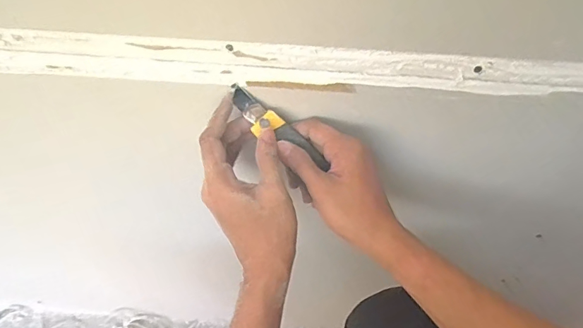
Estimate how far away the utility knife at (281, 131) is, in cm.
44.6
